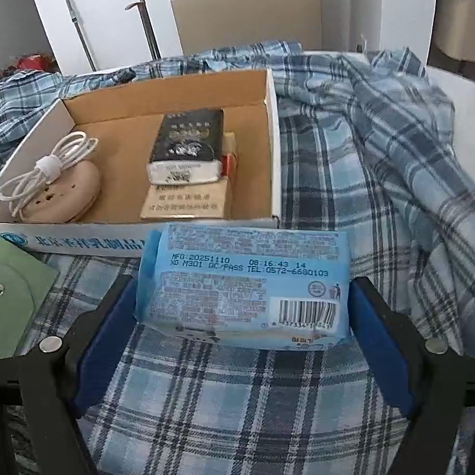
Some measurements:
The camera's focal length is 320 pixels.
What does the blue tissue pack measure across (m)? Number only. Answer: 0.042
